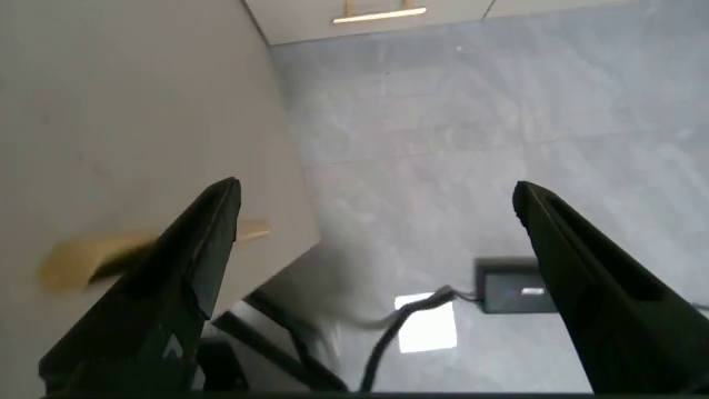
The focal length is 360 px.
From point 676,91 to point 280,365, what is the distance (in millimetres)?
933

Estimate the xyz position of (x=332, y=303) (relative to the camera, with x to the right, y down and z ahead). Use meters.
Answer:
(-0.047, 0.227, 0.787)

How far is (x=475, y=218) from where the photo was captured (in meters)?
0.77

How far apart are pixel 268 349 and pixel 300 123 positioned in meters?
0.43

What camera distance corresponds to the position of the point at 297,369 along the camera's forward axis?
0.57 metres

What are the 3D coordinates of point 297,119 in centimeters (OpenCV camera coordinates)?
(-11.7, -16.4, 74.2)

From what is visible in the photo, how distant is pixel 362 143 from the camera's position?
0.75 m

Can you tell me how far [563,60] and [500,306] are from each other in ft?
1.73

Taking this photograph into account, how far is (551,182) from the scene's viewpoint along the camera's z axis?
2.516 ft

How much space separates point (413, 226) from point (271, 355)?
37.7 cm

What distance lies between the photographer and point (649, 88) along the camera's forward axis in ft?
2.44

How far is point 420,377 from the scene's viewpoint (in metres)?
0.78

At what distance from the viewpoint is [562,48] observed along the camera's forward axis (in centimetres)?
74.4

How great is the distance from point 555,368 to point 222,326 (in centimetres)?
69.0

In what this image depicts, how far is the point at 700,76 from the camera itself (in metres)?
0.74

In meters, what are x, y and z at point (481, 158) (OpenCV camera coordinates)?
(0.265, -0.086, 0.755)

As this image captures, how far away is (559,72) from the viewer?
742 millimetres

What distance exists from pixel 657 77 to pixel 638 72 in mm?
39
